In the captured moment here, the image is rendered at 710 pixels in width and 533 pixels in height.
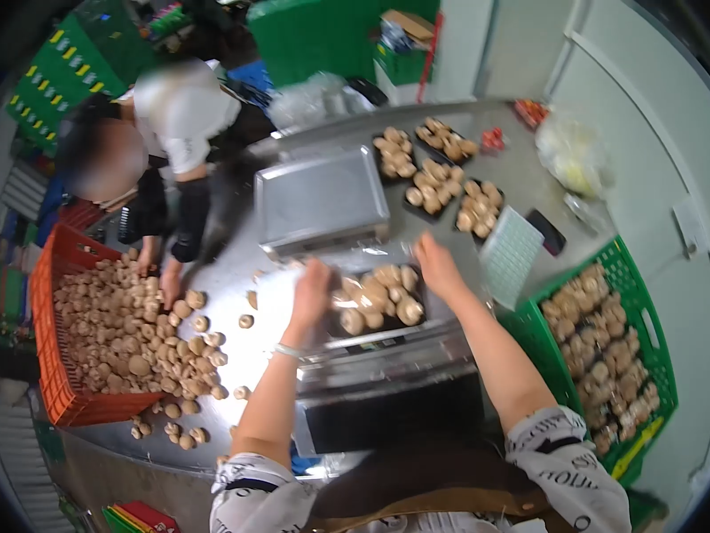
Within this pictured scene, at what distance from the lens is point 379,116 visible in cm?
80.6

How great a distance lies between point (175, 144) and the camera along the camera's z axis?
491 mm

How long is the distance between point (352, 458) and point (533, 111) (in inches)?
45.88

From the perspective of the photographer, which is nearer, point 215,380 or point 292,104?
point 215,380

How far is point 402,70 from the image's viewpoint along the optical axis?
976mm

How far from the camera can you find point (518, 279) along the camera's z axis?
0.619m

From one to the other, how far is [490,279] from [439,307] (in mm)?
220

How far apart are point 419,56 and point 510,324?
1.084 metres

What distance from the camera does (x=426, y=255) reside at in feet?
1.498

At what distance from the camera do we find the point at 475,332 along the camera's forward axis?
15.37 inches

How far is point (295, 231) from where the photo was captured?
24.71 inches

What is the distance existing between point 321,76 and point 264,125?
1.957 ft

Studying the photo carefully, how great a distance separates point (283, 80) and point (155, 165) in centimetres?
99.5

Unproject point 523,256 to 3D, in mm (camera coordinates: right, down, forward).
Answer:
(446, -27, 626)

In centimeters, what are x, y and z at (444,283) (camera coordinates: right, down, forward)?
(14.8, 2.8, 43.3)

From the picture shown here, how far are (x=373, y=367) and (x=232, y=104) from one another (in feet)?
2.514

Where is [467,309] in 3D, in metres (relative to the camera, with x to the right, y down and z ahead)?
(0.177, 0.068, 0.405)

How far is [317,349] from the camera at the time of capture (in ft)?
1.619

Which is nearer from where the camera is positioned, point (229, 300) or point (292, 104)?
point (229, 300)

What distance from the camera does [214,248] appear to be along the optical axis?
74.5cm
